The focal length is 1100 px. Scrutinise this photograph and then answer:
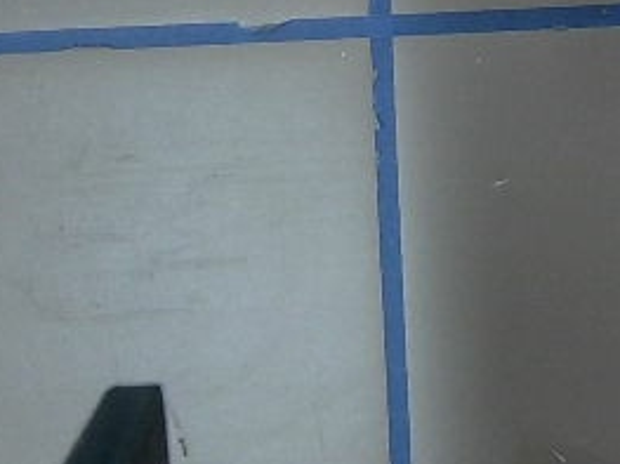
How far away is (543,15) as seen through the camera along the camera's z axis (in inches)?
18.60

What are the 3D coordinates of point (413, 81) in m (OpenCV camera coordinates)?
(0.046, -0.067, 0.485)

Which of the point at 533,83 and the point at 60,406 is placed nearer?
the point at 533,83

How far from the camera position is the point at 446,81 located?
0.483 m

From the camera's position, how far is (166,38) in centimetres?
49.2

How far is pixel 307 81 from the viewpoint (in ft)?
1.606

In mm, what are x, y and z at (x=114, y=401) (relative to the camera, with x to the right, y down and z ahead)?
(-24, 21, 143)

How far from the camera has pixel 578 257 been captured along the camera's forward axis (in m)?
0.495

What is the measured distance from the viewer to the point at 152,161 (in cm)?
50.5

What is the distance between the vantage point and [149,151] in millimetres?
504

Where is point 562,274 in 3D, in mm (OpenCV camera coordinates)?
(115, 20, 498)

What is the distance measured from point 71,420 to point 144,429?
412 millimetres

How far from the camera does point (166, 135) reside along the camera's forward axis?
0.501 metres

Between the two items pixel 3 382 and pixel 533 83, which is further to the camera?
pixel 3 382

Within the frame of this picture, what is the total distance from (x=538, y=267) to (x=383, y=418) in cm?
10.1

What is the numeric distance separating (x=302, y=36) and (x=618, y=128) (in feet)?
0.481

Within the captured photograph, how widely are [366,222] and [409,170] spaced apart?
3.1cm

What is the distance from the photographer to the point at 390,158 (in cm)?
49.4

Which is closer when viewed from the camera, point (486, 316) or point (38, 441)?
point (486, 316)

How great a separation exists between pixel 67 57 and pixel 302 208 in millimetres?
124

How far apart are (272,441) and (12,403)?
12.2 cm
